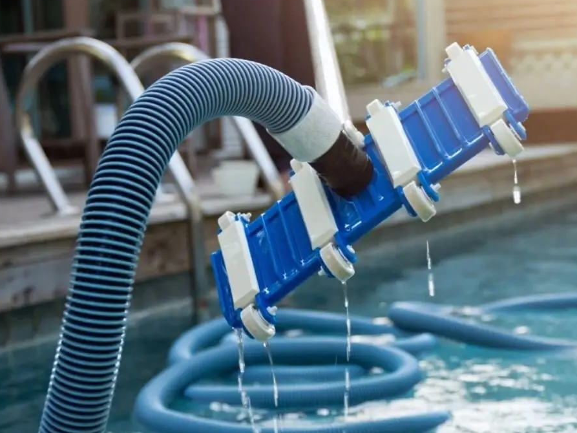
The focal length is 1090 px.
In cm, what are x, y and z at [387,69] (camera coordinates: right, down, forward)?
(120, -179, 1322)

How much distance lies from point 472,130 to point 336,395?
1436 millimetres

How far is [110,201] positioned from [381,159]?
0.45 meters

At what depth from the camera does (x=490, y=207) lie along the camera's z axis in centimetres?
761

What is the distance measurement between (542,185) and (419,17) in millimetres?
3972

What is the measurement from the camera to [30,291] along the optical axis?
380 centimetres

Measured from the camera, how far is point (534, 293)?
4487 mm

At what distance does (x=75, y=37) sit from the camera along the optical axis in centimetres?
575

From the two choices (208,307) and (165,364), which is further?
(208,307)

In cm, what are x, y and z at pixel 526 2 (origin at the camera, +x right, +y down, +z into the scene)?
(277, -249, 1255)

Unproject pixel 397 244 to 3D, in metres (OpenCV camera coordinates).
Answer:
(0.62, 0.16, 6.20)

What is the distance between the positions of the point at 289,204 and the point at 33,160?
3229mm

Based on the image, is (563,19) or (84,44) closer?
(84,44)

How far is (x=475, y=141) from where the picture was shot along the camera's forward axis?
1566 millimetres

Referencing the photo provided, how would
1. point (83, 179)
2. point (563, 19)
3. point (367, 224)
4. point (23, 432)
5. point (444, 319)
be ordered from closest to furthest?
point (367, 224), point (23, 432), point (444, 319), point (83, 179), point (563, 19)

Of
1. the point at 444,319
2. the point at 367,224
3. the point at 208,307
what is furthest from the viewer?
the point at 208,307

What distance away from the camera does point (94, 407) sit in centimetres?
135

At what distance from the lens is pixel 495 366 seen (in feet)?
10.8

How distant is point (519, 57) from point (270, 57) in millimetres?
8254

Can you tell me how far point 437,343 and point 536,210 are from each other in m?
4.33

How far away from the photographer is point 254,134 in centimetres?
466

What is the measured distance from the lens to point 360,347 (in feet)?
10.9

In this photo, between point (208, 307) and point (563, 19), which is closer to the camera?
point (208, 307)
